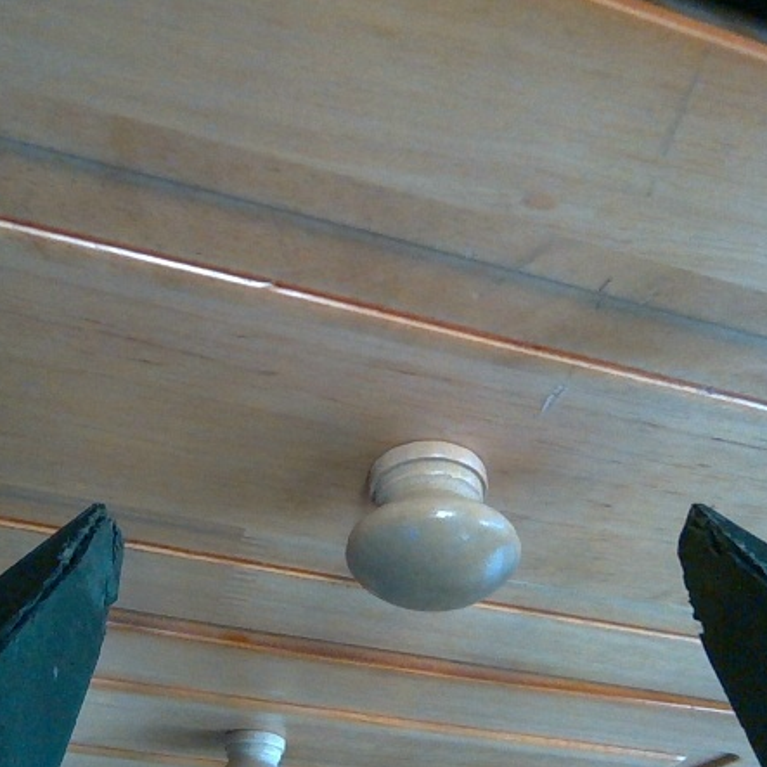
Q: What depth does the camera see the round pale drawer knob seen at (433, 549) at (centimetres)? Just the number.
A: 9.5
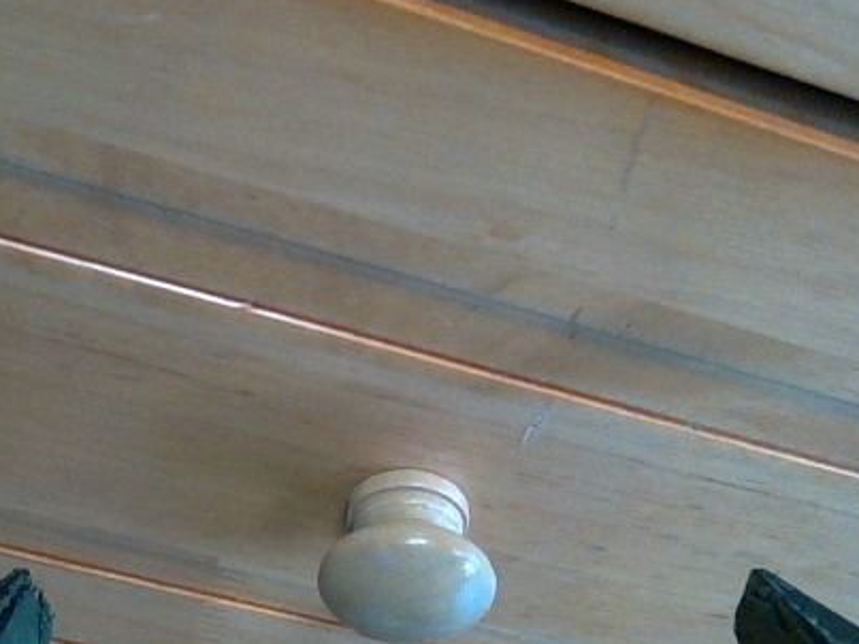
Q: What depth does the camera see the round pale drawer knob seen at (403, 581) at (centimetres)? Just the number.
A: 11.6
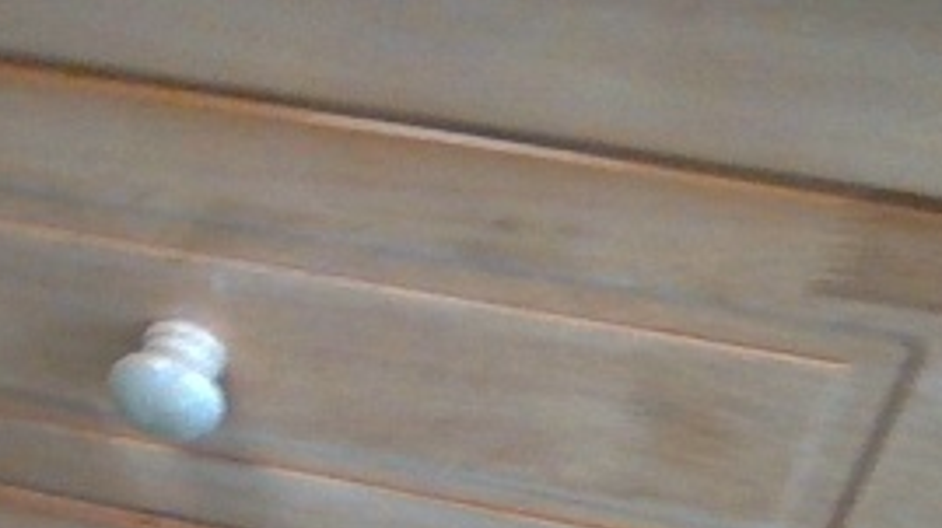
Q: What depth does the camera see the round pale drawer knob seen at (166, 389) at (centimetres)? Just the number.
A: 28.9
